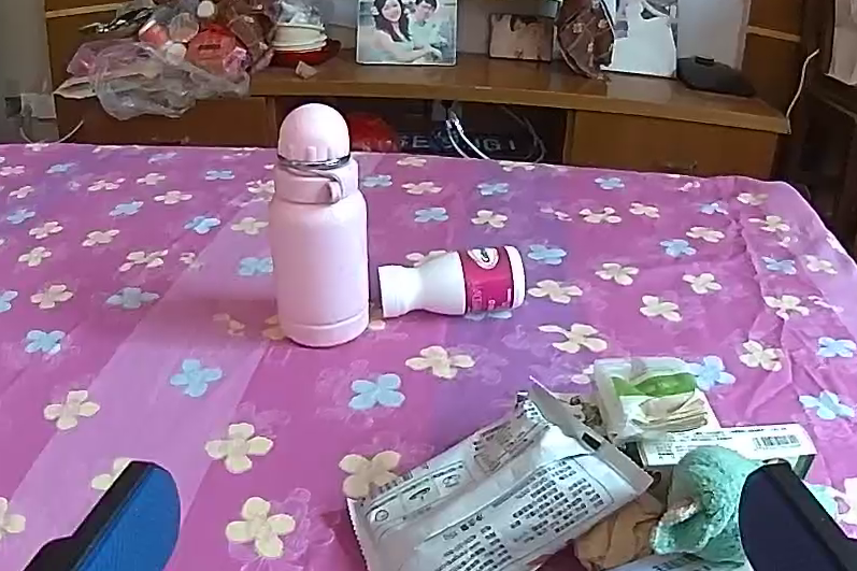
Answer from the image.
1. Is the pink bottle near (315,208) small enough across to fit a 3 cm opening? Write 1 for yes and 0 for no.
0
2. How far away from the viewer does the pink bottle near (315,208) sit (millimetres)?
Looks like 423 mm.
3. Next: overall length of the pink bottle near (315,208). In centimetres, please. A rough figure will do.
About 17 cm, I think.
